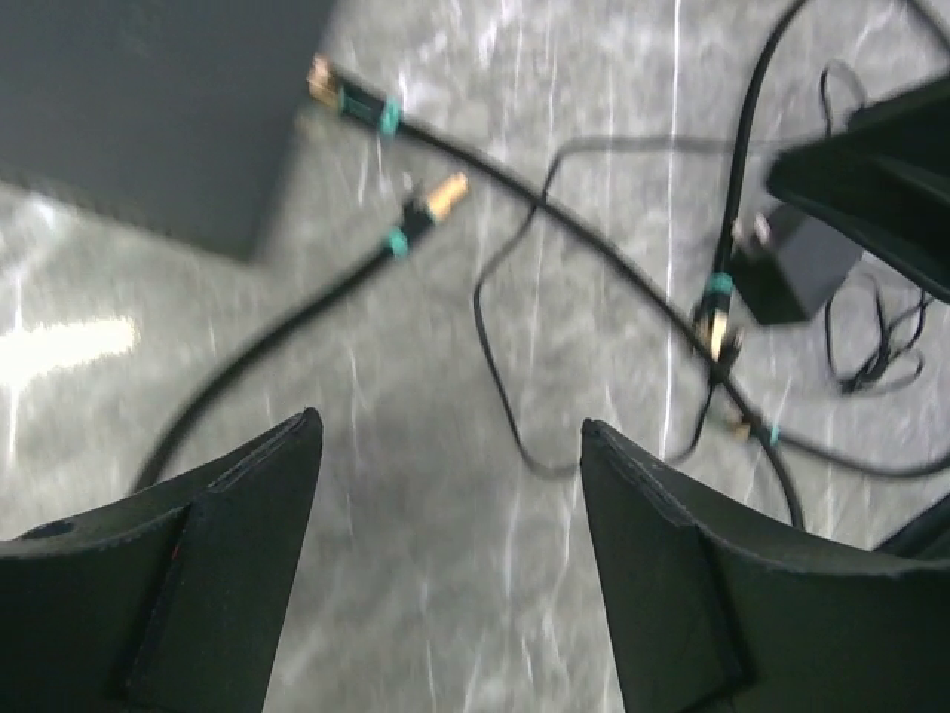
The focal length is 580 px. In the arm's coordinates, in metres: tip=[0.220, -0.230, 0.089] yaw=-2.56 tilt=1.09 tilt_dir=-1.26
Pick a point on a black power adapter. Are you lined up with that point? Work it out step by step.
Black power adapter: at (790, 268)
Going straight down, the gripper lands at: (363, 432)
Offset right in the picture ≈ 0.201 m
Offset up in the picture ≈ 0.085 m
Picture right, in the arm's axes = (cos(yaw), sin(yaw)) = (cos(-2.56), sin(-2.56)) = (-0.836, -0.549)
Picture up, in the arm's axes = (-sin(yaw), cos(yaw)) = (0.549, -0.836)
Move = offset right × picture right + offset up × picture up = 0.201 × (-0.836, -0.549) + 0.085 × (0.549, -0.836) = (-0.121, -0.181) m
Goal = tip + move = (0.220, -0.230) + (-0.121, -0.181) = (0.099, -0.411) m
Length of the move = √((-0.121)² + (-0.181)²) = 0.218 m
Lined up (within 0.02 m)? 0.218 ≥ 0.02, so no
